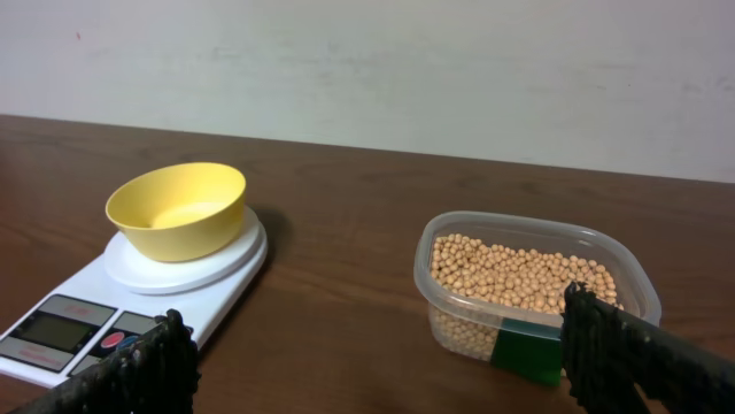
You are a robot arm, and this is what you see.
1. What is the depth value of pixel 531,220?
31.9 cm
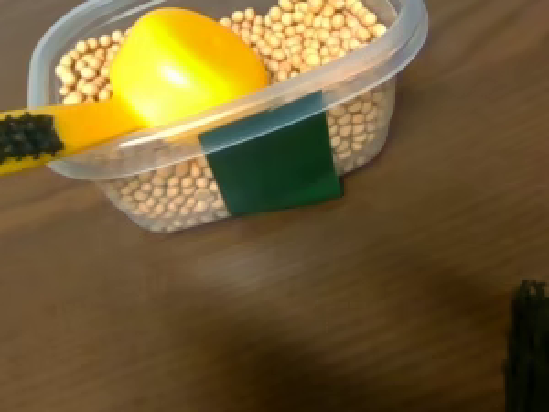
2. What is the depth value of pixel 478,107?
28.1 cm
